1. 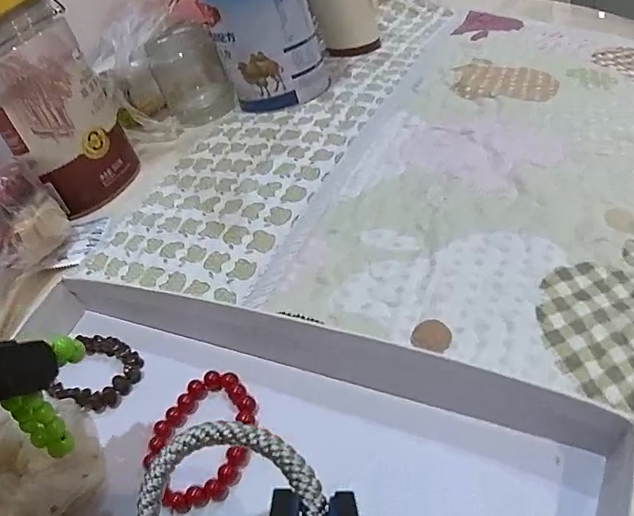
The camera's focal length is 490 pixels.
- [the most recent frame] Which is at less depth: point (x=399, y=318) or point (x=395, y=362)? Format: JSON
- {"answer": "point (x=395, y=362)"}
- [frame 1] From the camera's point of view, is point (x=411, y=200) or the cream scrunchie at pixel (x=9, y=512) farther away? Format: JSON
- {"answer": "point (x=411, y=200)"}
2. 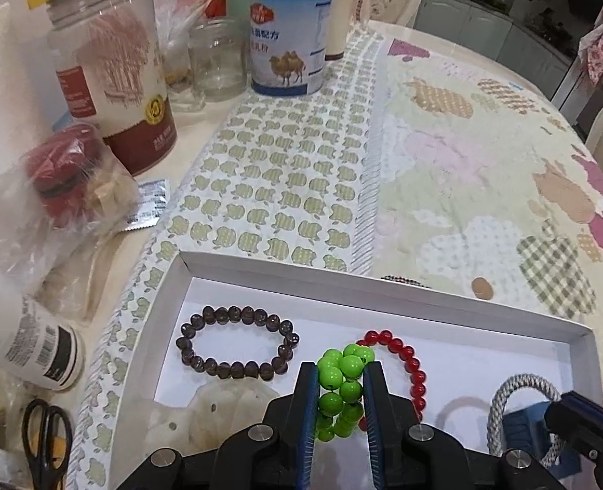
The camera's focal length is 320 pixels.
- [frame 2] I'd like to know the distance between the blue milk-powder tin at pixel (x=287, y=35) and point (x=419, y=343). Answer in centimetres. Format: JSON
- {"answer_cm": 35.2}
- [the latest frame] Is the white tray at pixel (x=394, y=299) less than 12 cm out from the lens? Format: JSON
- {"answer": false}
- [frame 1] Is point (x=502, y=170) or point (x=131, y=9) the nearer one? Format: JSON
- {"answer": "point (x=502, y=170)"}
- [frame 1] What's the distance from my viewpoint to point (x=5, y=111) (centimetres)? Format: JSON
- {"answer_cm": 35.3}
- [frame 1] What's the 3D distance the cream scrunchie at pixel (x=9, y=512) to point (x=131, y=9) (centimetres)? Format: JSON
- {"answer_cm": 58.2}
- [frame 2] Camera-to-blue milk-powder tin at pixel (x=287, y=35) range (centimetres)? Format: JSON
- {"answer_cm": 31.7}
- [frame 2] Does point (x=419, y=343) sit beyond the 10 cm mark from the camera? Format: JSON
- {"answer": true}
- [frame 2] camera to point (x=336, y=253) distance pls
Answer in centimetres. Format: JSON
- {"answer_cm": 24.9}
